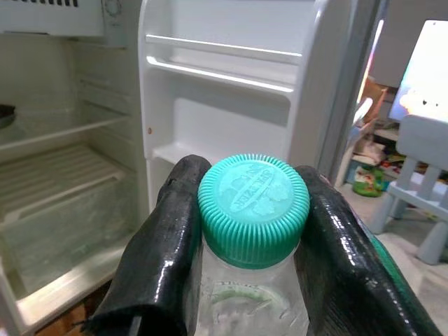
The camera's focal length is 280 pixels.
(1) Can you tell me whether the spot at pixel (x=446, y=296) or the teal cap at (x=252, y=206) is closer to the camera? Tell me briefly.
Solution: Closer: the teal cap at (x=252, y=206)
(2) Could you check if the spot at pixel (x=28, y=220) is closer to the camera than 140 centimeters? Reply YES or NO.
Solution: YES
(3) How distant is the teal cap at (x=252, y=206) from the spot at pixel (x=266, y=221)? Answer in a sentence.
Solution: That's roughly 0.5 centimeters.
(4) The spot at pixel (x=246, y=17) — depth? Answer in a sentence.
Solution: Its depth is about 44.9 centimeters.
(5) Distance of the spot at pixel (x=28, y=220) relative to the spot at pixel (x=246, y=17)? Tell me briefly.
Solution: Somewhere around 62.0 centimeters.
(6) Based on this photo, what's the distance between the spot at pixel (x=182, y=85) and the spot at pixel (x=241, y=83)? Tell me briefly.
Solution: Roughly 20.3 centimeters.
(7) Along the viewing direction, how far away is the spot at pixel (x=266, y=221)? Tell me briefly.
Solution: Looks like 7.0 centimeters.
